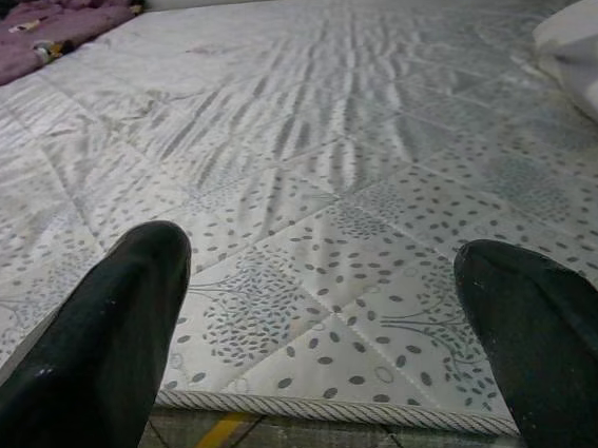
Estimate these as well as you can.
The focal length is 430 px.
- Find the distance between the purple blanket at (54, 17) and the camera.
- approximately 49.4 in
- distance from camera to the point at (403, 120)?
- approximately 20.7 in
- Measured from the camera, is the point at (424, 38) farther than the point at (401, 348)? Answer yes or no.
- yes
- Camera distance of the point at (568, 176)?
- approximately 15.7 in
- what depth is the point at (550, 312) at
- approximately 2.7 in
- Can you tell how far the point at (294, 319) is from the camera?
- approximately 11.2 in
